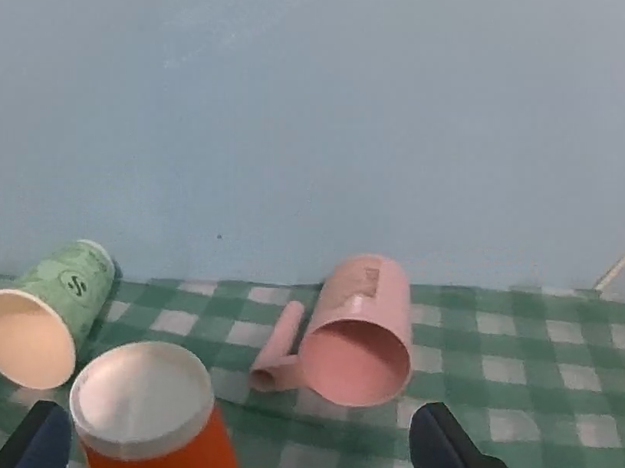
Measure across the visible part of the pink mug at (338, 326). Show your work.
Physical size ≈ 10.4 cm
Edges: (325, 398), (352, 256)
Apparent size = √((352 − 325)² + (398 − 256)²) = 145 px
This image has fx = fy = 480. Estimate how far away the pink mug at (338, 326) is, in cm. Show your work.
Distance from the camera = focal length × physical size ÷ apparent size = 480 × 10.4 ÷ 145 = 34.4 cm
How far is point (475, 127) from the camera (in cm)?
33.4
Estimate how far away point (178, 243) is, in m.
0.443
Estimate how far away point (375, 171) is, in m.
0.373
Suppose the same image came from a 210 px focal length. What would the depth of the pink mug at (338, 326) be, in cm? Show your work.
Distance from the camera = focal length × physical size ÷ apparent size = 210 × 10.4 ÷ 145 = 15.1 cm
